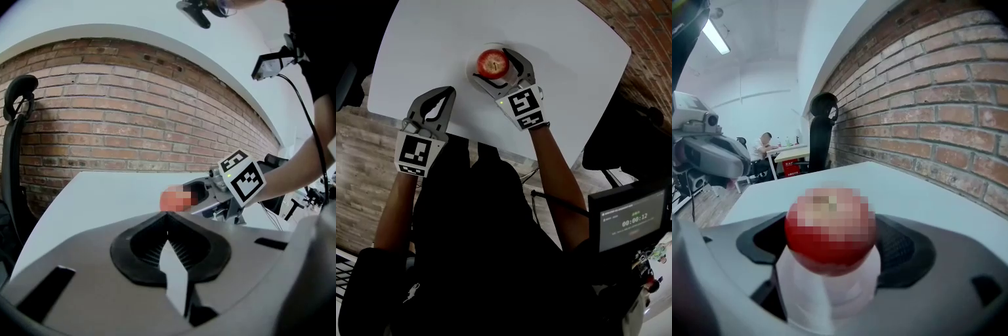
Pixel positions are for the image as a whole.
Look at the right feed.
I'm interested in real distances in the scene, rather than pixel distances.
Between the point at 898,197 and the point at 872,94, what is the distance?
0.48 metres

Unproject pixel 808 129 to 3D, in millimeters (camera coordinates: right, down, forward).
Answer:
(-762, -927, 2225)

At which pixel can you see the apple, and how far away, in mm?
(829,226), 59 mm

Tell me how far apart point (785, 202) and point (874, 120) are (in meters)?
0.52

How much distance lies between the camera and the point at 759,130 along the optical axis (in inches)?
70.54

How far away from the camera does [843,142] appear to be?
0.83m

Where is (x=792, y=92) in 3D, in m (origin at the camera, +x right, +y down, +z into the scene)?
(-1.107, -1.818, 1.877)

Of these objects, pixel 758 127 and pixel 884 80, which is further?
pixel 758 127

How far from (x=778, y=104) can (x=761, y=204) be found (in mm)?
2562

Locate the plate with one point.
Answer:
(823, 299)

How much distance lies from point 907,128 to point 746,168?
45.8 cm

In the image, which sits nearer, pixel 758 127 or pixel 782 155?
pixel 782 155

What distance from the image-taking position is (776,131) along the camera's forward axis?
1.98 meters

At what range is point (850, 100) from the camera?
0.59 meters

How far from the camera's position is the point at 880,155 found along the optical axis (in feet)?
1.56

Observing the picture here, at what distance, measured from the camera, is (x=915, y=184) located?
0.29 m

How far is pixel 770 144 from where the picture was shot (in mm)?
1987

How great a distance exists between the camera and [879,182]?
0.32m
